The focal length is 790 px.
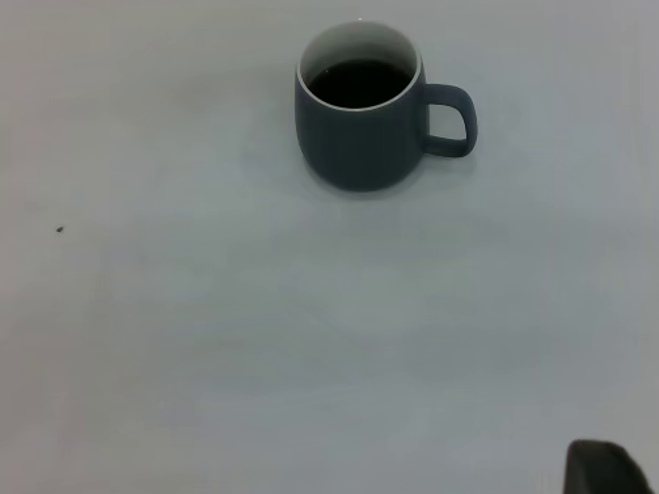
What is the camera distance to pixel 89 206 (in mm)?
577

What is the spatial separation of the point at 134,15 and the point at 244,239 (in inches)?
9.51

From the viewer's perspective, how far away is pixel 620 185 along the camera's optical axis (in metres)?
0.567

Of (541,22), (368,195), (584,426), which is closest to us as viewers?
(584,426)

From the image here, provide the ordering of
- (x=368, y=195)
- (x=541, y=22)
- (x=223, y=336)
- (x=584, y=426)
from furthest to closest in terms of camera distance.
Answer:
1. (x=541, y=22)
2. (x=368, y=195)
3. (x=223, y=336)
4. (x=584, y=426)

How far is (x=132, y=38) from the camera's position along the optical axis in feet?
2.170

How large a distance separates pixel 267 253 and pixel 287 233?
20 millimetres

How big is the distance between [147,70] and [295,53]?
0.117 metres

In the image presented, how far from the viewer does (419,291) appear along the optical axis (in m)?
0.529

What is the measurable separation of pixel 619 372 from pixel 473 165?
0.181 metres

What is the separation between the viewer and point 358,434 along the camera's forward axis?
480 mm

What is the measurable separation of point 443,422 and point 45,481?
239mm

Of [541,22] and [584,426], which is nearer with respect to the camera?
[584,426]

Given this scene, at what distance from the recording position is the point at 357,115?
1.647 ft

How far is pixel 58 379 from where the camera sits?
50.9cm

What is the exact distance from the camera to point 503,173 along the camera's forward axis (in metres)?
0.577

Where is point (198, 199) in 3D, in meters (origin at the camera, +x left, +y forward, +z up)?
(0.094, 0.576, 0.034)

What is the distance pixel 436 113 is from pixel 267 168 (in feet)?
0.443

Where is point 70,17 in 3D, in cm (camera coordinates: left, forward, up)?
(21.3, 67.6, 18.8)

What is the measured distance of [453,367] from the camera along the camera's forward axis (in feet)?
1.641

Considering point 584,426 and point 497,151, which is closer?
point 584,426

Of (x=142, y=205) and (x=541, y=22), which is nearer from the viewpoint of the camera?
(x=142, y=205)

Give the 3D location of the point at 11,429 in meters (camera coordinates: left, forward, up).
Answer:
(0.194, 0.493, -0.112)
